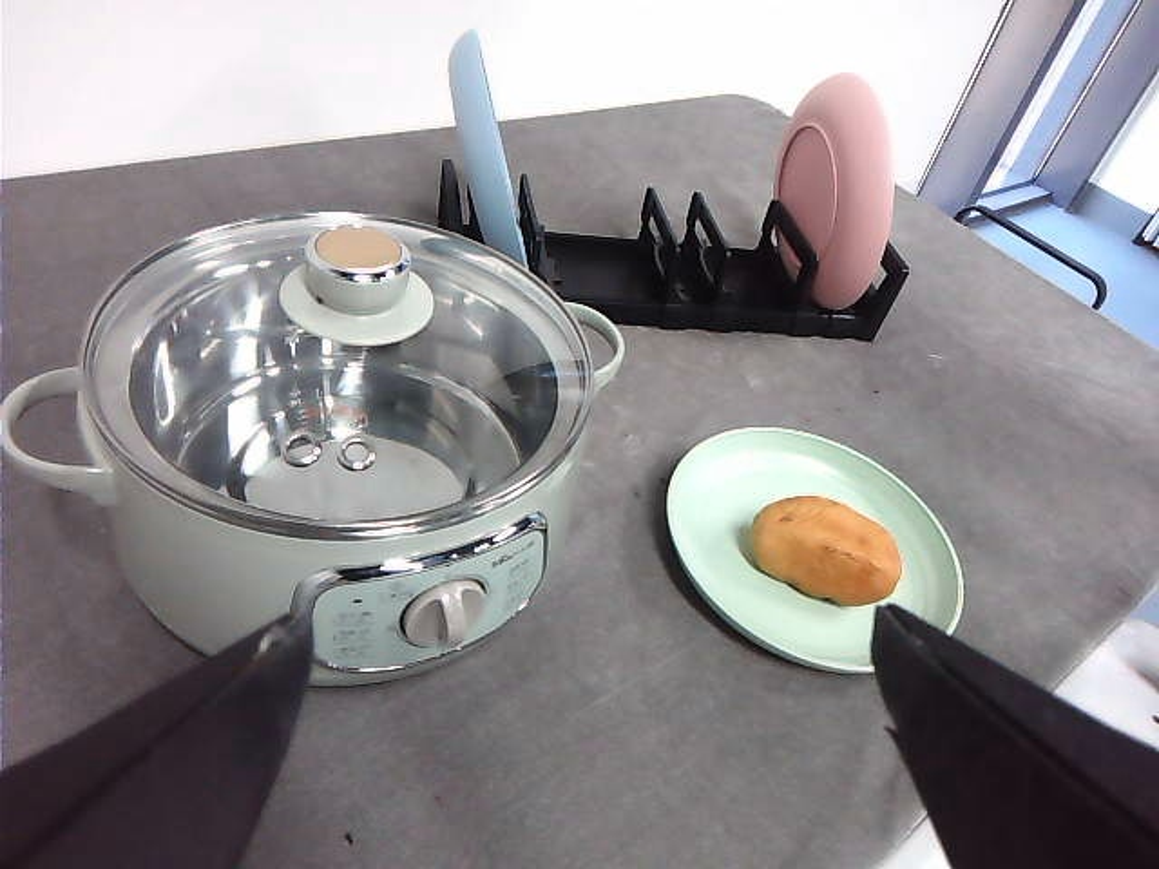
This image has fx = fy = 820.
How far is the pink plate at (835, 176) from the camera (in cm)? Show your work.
True size ≈ 19.3 cm
Edge pixels: (833, 76), (833, 308)
Apparent size = 308 - 76 = 232 px
Depth = focal length × true size / apparent size = 820 × 19.3 / 232 = 68.2 cm
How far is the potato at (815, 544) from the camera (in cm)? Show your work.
True size ≈ 9.4 cm
Edge pixels: (756, 515), (896, 584)
Apparent size = √((896 - 756)² + (584 - 515)²) = 156 px
Depth = focal length × true size / apparent size = 820 × 9.4 / 156 = 49.4 cm
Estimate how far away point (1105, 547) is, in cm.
63.9
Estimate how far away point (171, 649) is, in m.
0.430
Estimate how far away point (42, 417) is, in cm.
52.3
